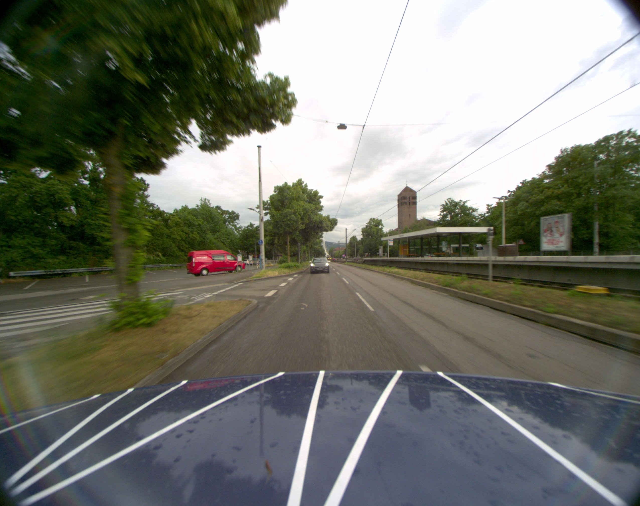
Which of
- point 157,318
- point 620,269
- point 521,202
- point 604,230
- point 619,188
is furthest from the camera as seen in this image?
point 521,202

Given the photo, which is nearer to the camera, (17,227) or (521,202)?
(17,227)

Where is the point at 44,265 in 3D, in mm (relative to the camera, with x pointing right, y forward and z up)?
(-22027, 18505, -983)

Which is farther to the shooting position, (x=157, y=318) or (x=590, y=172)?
(x=590, y=172)

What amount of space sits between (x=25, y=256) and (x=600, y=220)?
55.4 m

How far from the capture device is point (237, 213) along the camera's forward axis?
71336mm

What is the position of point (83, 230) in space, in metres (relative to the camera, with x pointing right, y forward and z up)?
(-24.57, 24.09, 2.34)

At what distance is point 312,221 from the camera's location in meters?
32.9

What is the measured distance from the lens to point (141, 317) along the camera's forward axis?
14.0 feet

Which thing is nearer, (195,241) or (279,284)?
(279,284)

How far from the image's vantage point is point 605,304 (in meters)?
5.19

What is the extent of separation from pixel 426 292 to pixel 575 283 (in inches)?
234

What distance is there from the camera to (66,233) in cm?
2375

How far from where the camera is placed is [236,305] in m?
7.40

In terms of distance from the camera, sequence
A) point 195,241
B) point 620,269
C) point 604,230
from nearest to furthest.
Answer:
point 620,269 < point 604,230 < point 195,241

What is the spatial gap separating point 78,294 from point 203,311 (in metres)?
11.5

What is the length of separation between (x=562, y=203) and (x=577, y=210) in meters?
1.51

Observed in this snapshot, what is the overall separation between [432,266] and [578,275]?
11.8 meters

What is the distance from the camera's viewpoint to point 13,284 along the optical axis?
15.6m

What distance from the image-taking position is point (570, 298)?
554cm

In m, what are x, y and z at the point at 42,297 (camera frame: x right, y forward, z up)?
(-13.75, 11.46, -2.21)

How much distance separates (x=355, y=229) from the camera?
159 ft

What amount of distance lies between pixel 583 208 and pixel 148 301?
44.3 meters
